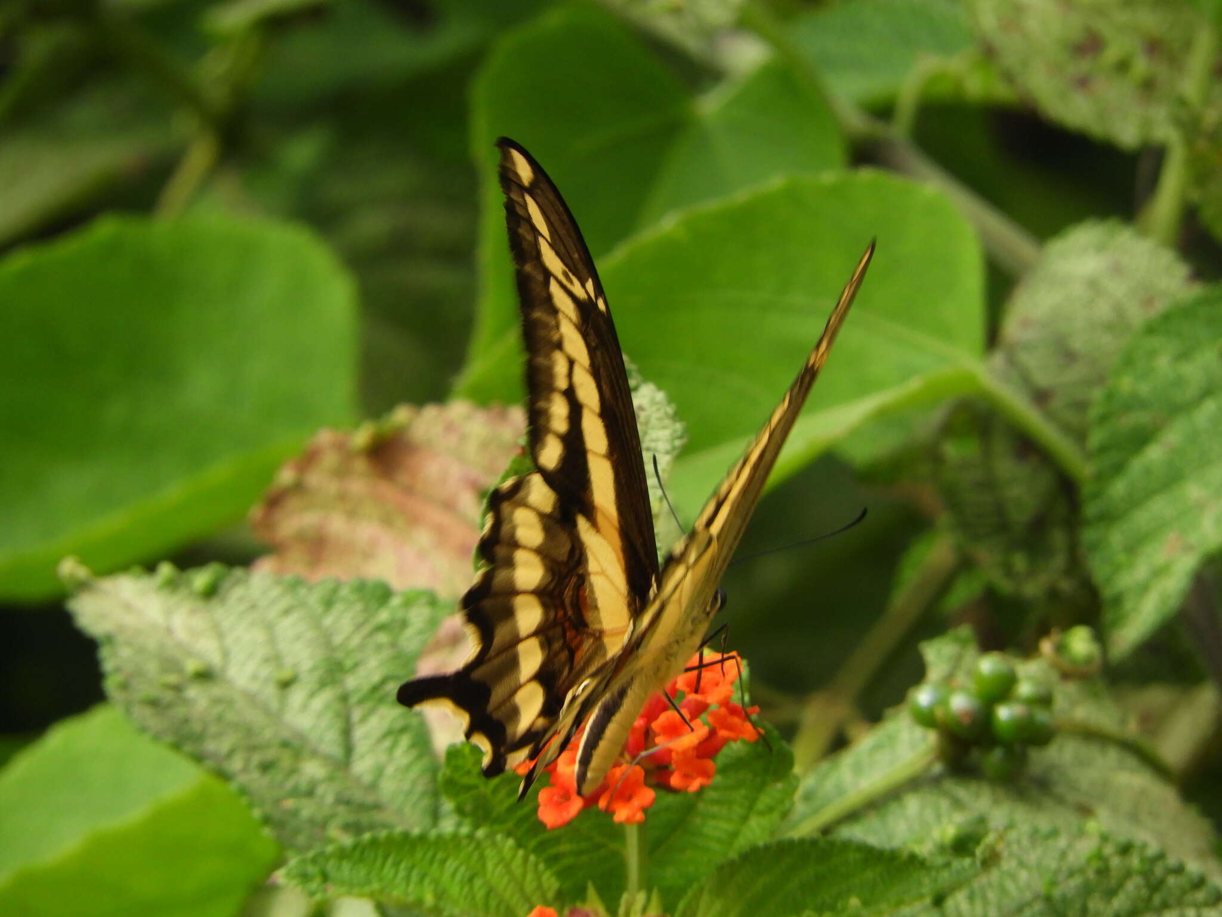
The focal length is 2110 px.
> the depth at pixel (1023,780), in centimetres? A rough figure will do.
27 centimetres.
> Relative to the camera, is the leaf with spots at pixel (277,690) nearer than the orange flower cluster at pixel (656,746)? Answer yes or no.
No.
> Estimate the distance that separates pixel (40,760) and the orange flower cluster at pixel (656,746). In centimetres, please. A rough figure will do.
14 centimetres.
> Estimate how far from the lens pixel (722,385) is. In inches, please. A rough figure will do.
12 inches.
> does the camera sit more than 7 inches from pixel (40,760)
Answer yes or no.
Yes.
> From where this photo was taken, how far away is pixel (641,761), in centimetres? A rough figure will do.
23 centimetres.
